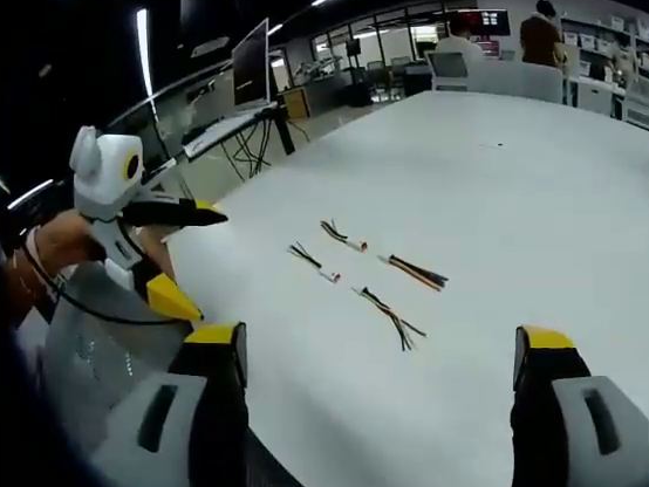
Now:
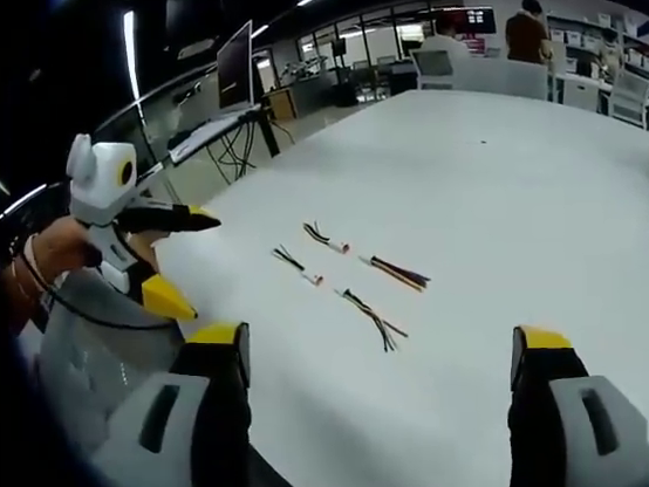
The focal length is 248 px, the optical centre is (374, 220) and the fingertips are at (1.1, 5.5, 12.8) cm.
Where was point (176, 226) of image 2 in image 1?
[183, 221]
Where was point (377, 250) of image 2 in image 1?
[395, 250]
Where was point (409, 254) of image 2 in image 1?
[427, 254]
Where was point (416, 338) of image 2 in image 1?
[433, 338]
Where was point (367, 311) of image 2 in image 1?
[385, 310]
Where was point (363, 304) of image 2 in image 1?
[381, 303]
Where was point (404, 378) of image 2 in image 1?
[420, 378]
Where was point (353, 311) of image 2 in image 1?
[370, 310]
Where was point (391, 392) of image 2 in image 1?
[406, 391]
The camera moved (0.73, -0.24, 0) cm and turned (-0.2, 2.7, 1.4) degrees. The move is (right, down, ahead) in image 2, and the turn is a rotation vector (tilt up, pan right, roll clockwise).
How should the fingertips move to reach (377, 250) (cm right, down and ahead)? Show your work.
Same point in image 1: (395, 250)
Lens distortion: small
With the camera's turn undone = (395, 250) rotated by (0.2, -2.7, -1.4) degrees = (384, 249)
Disparity in x = 384 - 377 = 7 px, too small to triangulate
Estimated depth ≈ 28.2 cm
Right of the camera = (x - centre x) * depth / focal length = (377 - 374) * 28.2 / 248 = 0.3 cm
Down from the camera = (y - centre y) * depth / focal length = (250 - 220) * 28.2 / 248 = 3.4 cm
From the fingertips = (right, down, depth) - fingertips = (0.3, 3.4, 28.2) - (1.1, 5.5, 12.8) = (-0.8, -2.1, 15.4) cm
Between the fingers? no
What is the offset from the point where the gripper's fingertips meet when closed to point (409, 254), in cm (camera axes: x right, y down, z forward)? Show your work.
Same point in image 1: (427, 254)
Lens distortion: small
With the camera's turn undone = (427, 254) rotated by (0.2, -2.7, -1.4) degrees = (416, 252)
Disparity in x = 416 - 409 = 7 px, too small to triangulate
Estimated depth ≈ 26.8 cm
Right of the camera = (x - centre x) * depth / focal length = (409 - 374) * 26.8 / 248 = 3.8 cm
Down from the camera = (y - centre y) * depth / focal length = (254 - 220) * 26.8 / 248 = 3.7 cm
From the fingertips = (right, down, depth) - fingertips = (3.8, 3.7, 26.8) - (1.1, 5.5, 12.8) = (2.7, -1.8, 14.0) cm
Between the fingers? no
